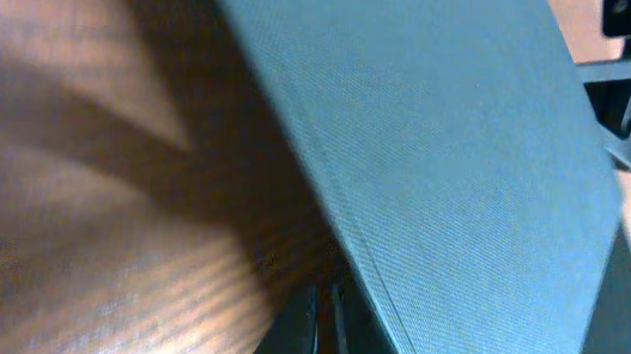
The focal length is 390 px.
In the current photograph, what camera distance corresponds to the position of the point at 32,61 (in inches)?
4.61

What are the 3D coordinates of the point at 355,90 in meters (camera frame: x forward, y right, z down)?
(0.116, 0.012, -0.026)

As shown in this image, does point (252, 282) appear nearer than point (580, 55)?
Yes

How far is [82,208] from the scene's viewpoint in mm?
119

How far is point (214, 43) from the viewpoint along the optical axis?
0.16 meters

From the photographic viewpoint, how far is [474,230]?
0.14m

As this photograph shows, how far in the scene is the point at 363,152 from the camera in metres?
0.11

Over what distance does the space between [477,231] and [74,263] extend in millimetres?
129

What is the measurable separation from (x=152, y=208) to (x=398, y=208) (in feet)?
0.27

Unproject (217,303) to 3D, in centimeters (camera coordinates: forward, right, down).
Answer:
(14.1, -3.5, 4.5)

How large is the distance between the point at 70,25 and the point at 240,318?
0.378 feet

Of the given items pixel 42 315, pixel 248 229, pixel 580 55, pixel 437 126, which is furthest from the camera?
pixel 580 55

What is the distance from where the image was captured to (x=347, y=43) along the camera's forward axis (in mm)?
117

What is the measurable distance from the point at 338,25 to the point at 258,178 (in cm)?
7.2

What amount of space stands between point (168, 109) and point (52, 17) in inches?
1.72

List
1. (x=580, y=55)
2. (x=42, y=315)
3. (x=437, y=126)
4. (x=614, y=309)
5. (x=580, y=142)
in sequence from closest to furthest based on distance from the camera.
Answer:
(x=42, y=315) < (x=437, y=126) < (x=580, y=142) < (x=614, y=309) < (x=580, y=55)

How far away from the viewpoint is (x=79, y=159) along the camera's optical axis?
121 mm

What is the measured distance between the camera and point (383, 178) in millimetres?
116

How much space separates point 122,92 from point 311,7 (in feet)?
0.23

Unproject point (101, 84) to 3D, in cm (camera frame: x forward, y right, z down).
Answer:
(12.9, -7.0, -3.1)

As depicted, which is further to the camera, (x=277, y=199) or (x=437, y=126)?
(x=277, y=199)

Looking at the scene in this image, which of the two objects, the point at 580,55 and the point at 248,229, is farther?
the point at 580,55

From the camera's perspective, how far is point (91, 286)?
11.7 centimetres
